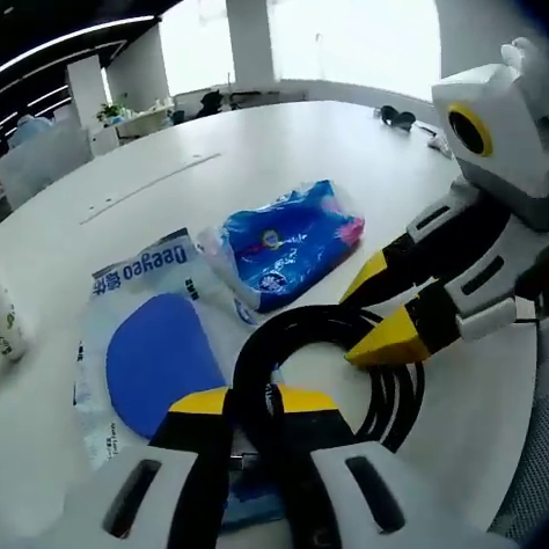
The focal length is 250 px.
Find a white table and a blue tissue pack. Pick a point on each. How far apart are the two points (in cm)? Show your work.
White table: at (198, 162), depth ≈ 41.8 cm
Blue tissue pack: at (288, 241), depth ≈ 20.3 cm
Difference in the image plane ≈ 23.2 cm
Depth difference = 41.8 - 20.3 = 21.5 cm
Straight-line distance = √(difference in the image plane² + depth difference²) = √(23.2² + 21.5²) = 31.6 cm
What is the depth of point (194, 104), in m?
2.126
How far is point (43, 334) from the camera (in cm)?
17.6
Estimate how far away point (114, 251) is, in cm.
24.8
